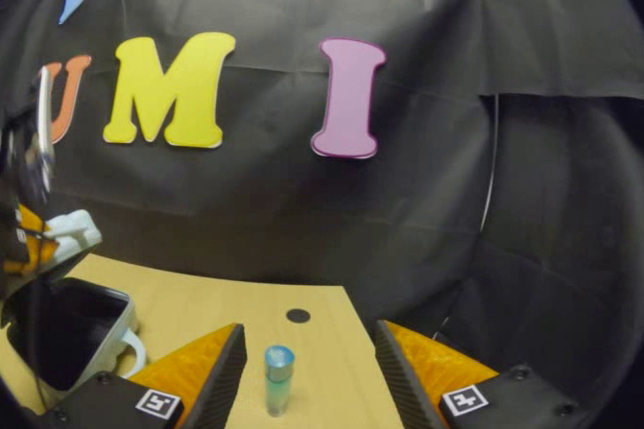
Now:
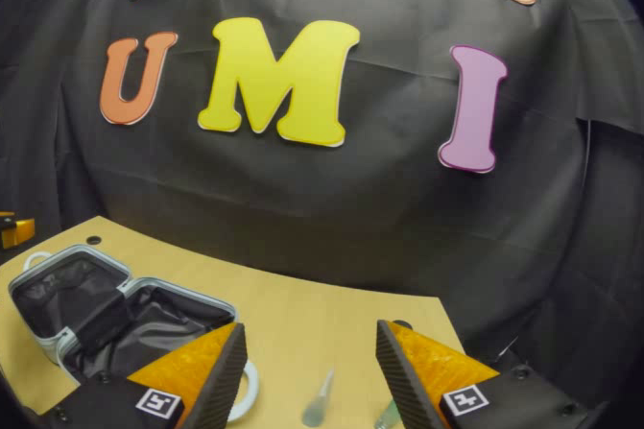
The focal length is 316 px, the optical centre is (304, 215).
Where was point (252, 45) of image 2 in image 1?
[145, 62]
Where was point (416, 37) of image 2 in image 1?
[290, 37]
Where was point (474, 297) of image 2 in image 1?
[380, 282]
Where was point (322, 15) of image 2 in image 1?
[204, 28]
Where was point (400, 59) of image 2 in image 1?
[273, 60]
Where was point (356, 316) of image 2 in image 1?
[256, 307]
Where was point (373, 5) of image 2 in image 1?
[253, 12]
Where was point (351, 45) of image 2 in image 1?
[227, 52]
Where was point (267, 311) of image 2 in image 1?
[171, 308]
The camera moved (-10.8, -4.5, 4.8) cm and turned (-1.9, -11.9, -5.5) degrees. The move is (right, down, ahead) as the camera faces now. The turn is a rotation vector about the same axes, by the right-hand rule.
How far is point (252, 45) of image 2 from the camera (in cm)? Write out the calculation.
Same point in image 1: (145, 62)
Lens distortion: too large to triangulate
Estimated depth ≈ 68.2 cm
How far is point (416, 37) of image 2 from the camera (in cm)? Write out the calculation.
Same point in image 1: (290, 37)
Lens distortion: too large to triangulate
Estimated depth ≈ 61.1 cm
